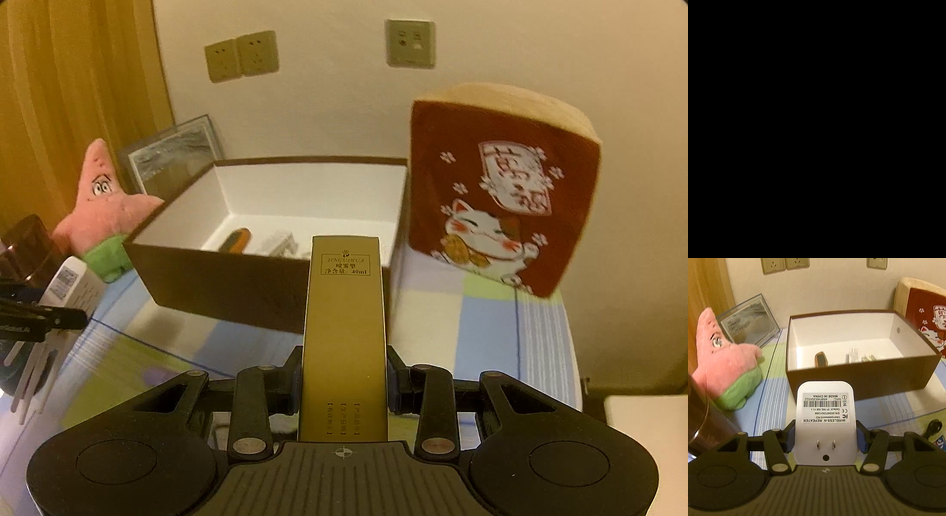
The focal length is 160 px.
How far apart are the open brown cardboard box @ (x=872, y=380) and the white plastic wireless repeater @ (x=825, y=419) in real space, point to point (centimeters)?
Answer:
19.4 cm
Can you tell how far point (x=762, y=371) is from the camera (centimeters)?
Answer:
44.3 cm
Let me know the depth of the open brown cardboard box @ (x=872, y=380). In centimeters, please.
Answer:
29.5 cm
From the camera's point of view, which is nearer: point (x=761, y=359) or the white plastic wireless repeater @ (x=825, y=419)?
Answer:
the white plastic wireless repeater @ (x=825, y=419)
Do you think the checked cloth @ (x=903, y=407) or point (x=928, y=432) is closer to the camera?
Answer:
point (x=928, y=432)
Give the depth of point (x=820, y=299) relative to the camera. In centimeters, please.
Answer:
53.0 cm
